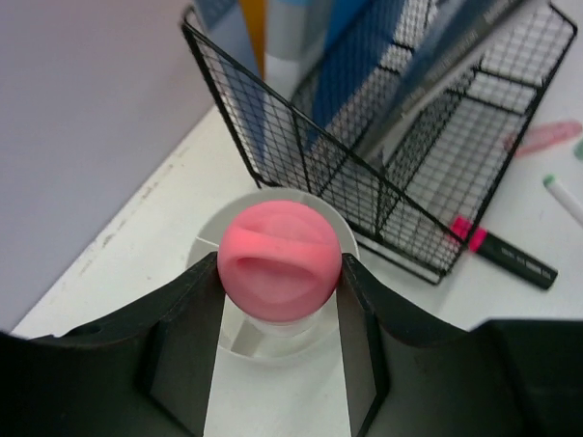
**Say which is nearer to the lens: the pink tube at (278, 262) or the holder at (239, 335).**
The pink tube

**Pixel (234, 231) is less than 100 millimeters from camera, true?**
No

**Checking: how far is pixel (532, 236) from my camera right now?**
Approx. 37.9 centimeters

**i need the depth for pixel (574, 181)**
Approx. 39.7 centimeters

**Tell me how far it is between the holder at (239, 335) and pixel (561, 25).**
Approx. 56.8 centimeters

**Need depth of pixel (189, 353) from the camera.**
Approx. 9.8 centimeters

